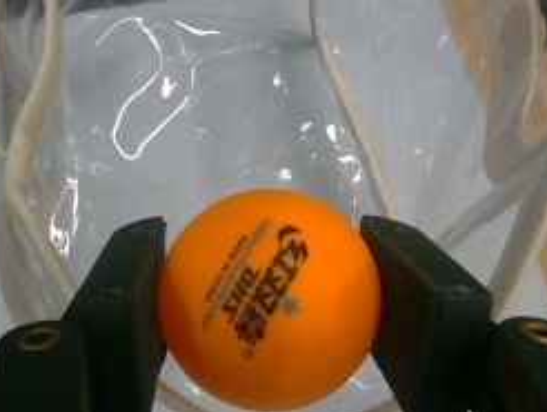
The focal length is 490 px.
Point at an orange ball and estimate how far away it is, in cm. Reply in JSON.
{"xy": [270, 281], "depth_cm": 8.5}
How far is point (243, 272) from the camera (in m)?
0.09
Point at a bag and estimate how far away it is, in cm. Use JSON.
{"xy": [414, 110], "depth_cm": 35.8}
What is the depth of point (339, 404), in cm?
30.4
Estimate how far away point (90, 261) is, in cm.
32.5
